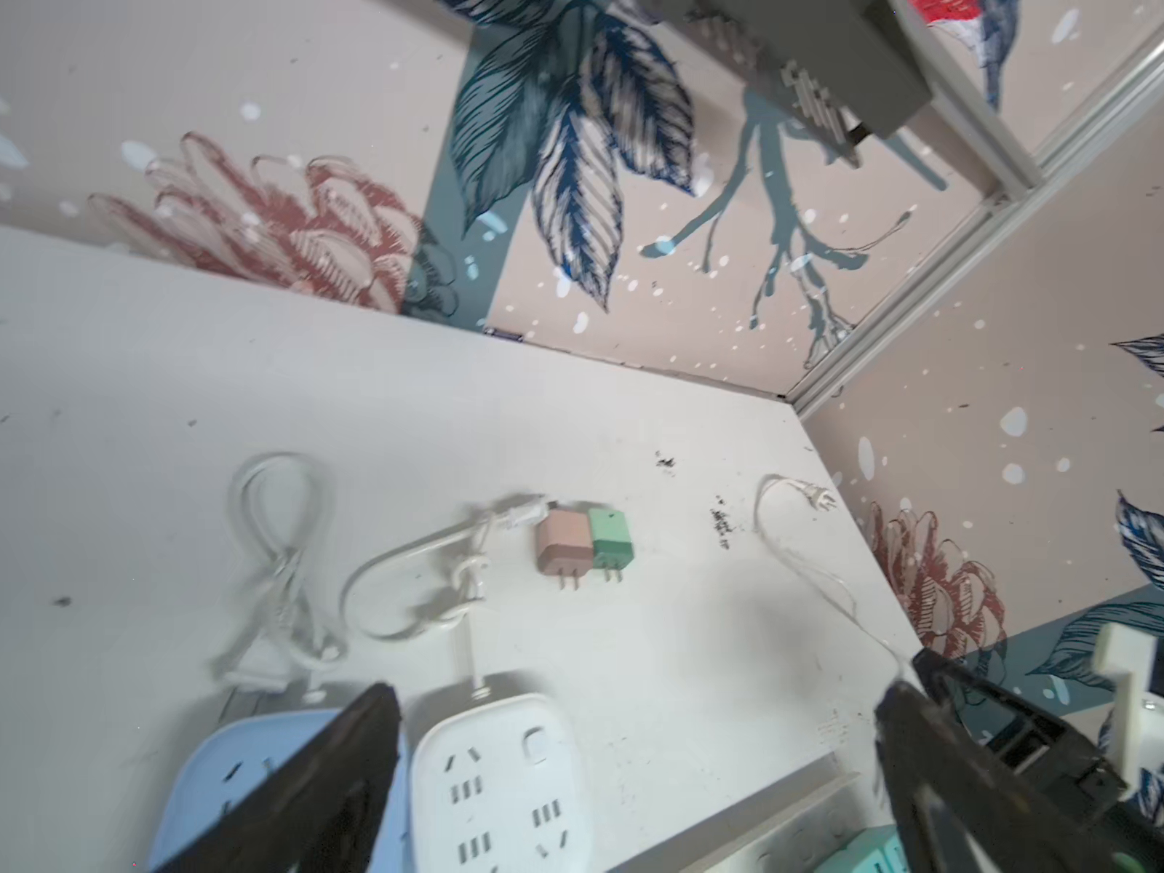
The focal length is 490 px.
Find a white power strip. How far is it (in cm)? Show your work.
Location: (501, 813)
Edges: (410, 787), (582, 782)
Size in pixels = √((582 − 410)² + (787 − 782)²) = 172 px
Physical size ≈ 9.8 cm
Distance from the camera = focal length × physical size / size in pixels = 490 × 9.8 / 172 = 27.9 cm
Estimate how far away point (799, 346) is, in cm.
79.0
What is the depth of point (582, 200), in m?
0.498
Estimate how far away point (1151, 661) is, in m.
0.290
